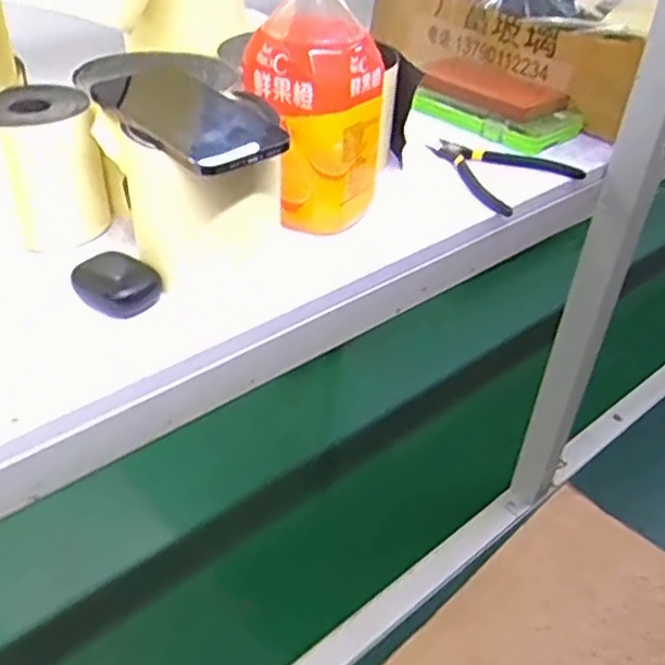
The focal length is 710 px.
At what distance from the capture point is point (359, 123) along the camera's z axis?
0.53 metres

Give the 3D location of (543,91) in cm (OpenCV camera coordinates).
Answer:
(23.2, -26.4, 77.9)

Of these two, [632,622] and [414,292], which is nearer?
[414,292]

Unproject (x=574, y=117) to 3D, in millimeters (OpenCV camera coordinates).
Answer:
(257, -229, 756)

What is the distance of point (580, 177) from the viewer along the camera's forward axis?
2.231ft

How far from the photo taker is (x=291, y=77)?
502 millimetres

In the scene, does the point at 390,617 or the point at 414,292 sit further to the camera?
the point at 390,617

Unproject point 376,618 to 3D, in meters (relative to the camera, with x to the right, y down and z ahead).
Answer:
(0.053, 0.343, 0.849)

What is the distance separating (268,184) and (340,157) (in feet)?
0.25

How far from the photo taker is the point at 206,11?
70.0 cm

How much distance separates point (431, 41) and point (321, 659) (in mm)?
744

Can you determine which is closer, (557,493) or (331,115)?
(331,115)

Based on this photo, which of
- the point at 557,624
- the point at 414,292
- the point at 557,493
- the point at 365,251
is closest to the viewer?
the point at 414,292

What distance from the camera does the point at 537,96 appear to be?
772 millimetres

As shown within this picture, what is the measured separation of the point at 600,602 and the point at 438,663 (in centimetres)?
22.5

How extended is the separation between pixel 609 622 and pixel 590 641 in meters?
0.04

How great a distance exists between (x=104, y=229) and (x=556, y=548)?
673mm

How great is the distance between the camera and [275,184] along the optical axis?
495mm

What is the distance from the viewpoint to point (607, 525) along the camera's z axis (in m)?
0.94

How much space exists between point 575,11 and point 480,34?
4.15 inches

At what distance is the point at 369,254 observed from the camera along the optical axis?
0.75 meters

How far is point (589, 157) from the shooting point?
71.5 cm

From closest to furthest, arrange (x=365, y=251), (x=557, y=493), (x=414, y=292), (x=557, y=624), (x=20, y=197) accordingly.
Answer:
(x=20, y=197) < (x=414, y=292) < (x=365, y=251) < (x=557, y=624) < (x=557, y=493)
